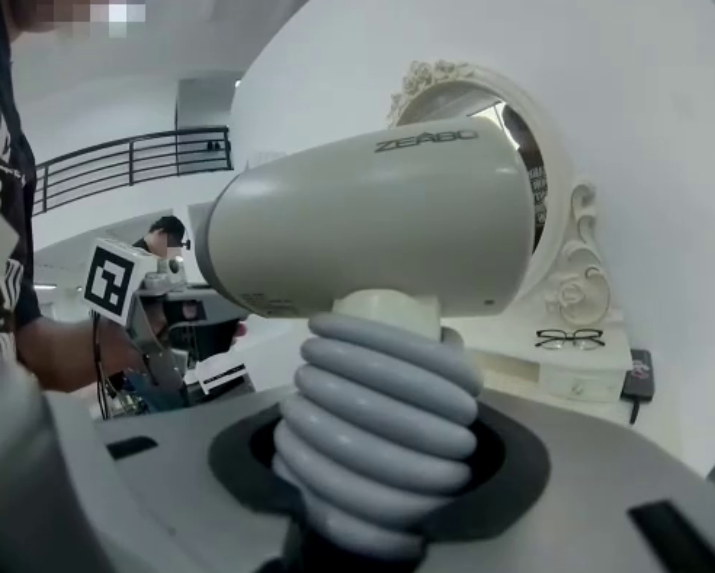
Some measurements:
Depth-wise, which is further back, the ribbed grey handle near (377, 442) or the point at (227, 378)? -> The farther one is the point at (227, 378).
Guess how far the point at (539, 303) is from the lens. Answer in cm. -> The point at (539, 303) sits about 40.8 cm away.
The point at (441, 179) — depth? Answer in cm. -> Its depth is about 6.5 cm.
